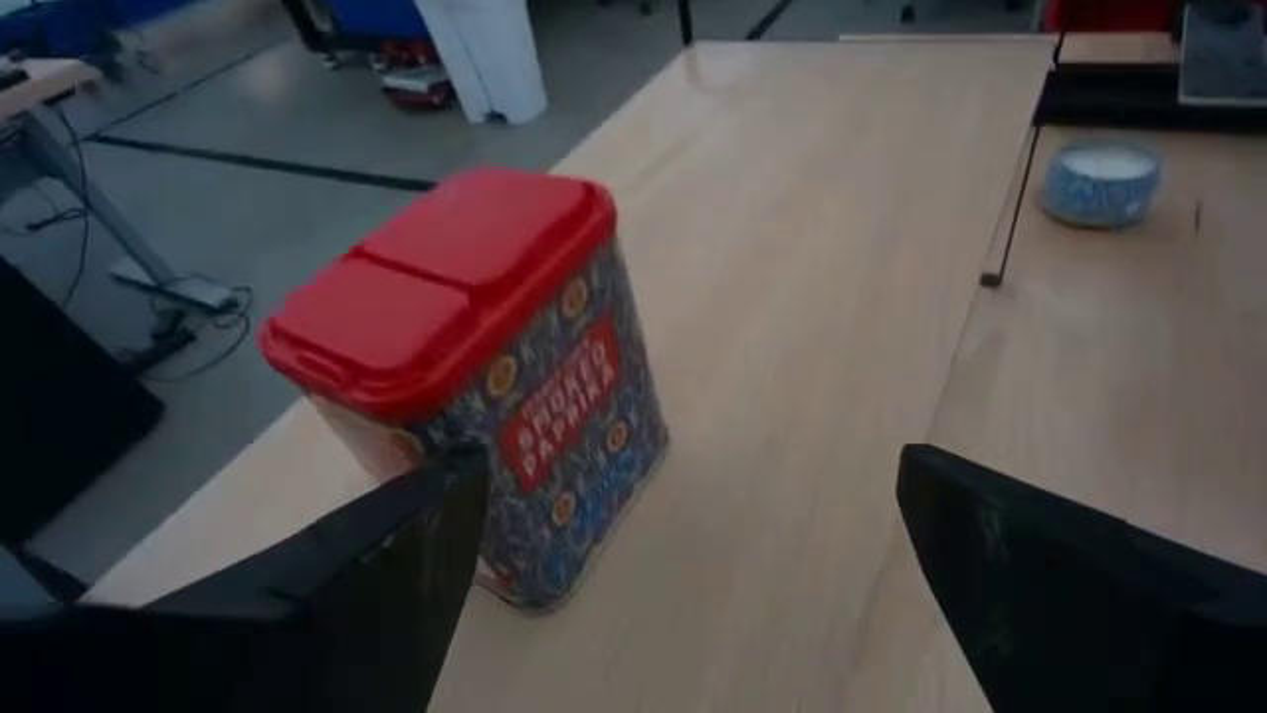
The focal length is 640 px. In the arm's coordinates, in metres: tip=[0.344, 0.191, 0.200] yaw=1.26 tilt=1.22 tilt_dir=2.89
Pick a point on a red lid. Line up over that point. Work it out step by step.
Red lid: pixel (446, 258)
Where the gripper would land: (725, 626)
Offset right in the image ~ -0.040 m
Offset up in the image ~ 0.029 m
Image right, in the arm's axes = (cos(yaw), sin(yaw)) = (cos(1.26), sin(1.26)) = (0.306, 0.952)
Image up, in the arm's axes = (-sin(yaw), cos(yaw)) = (-0.952, 0.306)
Move = offset right * image right + offset up * image up = -0.040 * (0.306, 0.952) + 0.029 * (-0.952, 0.306) = (-0.040, -0.029) m
New position = tip + move = (0.344, 0.191) + (-0.040, -0.029) = (0.304, 0.162) m
Length of the move = sqrt((-0.040)**2 + (-0.029)**2) = 0.049 m
Lined up to begin with (within 0.02 m)? 0.049 >= 0.02, so no
